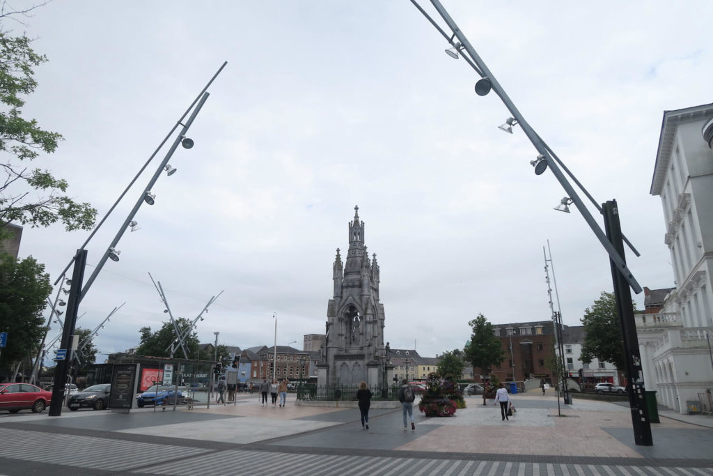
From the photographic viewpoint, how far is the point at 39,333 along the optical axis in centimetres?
3506

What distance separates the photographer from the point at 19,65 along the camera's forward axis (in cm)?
1372

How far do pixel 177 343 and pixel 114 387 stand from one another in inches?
1815

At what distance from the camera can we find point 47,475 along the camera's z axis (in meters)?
8.39

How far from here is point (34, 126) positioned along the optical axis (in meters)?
13.7

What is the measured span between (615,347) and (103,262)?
5017 cm

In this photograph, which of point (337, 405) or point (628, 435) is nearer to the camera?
point (628, 435)

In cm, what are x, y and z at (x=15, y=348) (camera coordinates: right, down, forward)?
(-2497, 811, 3362)

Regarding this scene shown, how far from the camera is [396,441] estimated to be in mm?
13672

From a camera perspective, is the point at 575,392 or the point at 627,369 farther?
the point at 575,392

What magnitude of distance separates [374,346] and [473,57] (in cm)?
2525

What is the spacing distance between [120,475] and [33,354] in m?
48.5

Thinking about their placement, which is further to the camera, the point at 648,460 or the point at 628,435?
the point at 628,435

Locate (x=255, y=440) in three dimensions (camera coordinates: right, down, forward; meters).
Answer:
(-3.10, 6.18, 14.05)

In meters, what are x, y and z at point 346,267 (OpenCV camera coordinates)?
(-0.81, 2.34, 36.66)

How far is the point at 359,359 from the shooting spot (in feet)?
112

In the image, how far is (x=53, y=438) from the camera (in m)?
13.3

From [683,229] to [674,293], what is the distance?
855 cm

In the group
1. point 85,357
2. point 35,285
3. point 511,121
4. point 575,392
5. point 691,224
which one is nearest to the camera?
point 511,121

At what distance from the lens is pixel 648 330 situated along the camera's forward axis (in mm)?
34750

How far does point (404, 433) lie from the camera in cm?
1579

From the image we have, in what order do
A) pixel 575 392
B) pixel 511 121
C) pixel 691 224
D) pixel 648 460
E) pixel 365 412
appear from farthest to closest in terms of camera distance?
pixel 575 392, pixel 691 224, pixel 365 412, pixel 511 121, pixel 648 460

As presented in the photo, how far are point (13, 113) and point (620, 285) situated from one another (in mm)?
18976
